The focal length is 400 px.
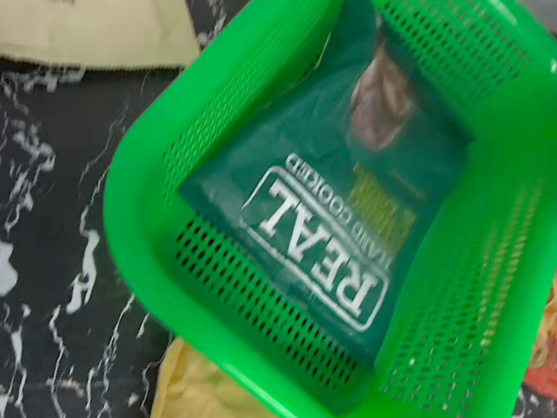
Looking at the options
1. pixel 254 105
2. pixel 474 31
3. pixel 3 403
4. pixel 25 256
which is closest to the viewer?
pixel 3 403

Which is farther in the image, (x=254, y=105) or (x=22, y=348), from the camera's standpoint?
(x=254, y=105)

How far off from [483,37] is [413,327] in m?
0.26

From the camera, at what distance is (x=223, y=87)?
24.5 centimetres

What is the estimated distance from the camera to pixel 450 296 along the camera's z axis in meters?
0.33

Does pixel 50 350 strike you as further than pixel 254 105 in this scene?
No

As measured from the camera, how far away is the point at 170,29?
0.33 metres

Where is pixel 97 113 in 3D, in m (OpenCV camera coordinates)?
(-0.136, -0.066, 0.298)

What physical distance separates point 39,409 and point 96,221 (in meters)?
0.12

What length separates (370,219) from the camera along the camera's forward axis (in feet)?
1.12

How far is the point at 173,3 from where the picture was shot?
1.119ft

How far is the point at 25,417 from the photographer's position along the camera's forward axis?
22.2 cm

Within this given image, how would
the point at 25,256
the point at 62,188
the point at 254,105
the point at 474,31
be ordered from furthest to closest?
the point at 474,31 > the point at 254,105 > the point at 62,188 > the point at 25,256

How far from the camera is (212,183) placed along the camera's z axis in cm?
28.4

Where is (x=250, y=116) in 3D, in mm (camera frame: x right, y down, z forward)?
(-23, -66, 316)

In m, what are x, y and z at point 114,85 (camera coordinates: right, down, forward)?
(-0.127, -0.088, 0.311)

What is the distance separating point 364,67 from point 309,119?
2.57 inches

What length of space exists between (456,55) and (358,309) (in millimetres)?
255

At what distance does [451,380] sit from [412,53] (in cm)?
28.8

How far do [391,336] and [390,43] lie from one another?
0.802 ft

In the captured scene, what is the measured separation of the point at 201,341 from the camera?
18.4cm

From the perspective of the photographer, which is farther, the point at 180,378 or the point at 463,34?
the point at 463,34

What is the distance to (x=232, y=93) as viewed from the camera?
0.26 metres
